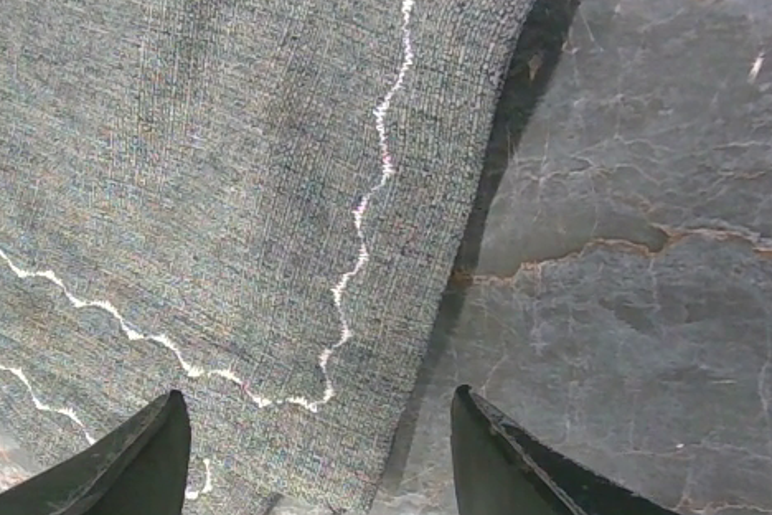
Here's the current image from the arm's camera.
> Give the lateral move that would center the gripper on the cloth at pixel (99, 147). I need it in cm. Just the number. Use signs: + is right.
-5.9
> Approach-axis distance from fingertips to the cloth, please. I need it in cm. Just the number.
7.7
